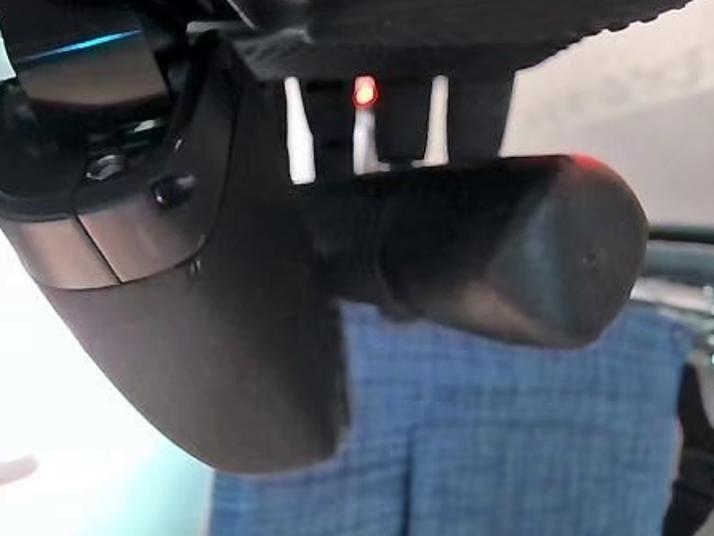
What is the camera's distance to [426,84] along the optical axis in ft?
0.381

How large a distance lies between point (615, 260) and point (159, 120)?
71mm

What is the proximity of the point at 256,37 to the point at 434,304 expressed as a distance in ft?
0.166

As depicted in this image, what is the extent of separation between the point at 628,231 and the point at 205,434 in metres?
0.075

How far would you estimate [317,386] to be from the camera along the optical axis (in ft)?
0.255

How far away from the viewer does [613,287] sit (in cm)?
8.0

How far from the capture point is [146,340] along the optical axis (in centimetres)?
6.1

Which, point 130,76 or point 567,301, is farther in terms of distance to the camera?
point 567,301

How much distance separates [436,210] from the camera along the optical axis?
0.084m

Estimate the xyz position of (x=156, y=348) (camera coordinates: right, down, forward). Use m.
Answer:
(-0.026, 0.010, 0.062)

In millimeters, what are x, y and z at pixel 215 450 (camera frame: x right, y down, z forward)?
(-23, 29, 78)

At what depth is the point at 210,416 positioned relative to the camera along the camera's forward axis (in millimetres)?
72

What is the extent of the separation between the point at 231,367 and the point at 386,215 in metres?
0.041

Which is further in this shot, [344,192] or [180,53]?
[344,192]

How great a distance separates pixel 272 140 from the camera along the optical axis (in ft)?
0.220

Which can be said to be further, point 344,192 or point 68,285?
point 344,192

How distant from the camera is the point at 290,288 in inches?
2.68

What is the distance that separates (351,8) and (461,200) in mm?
38

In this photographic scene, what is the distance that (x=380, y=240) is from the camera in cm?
9.1

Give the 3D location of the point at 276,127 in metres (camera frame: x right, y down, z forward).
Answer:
(-0.012, -0.021, 0.069)
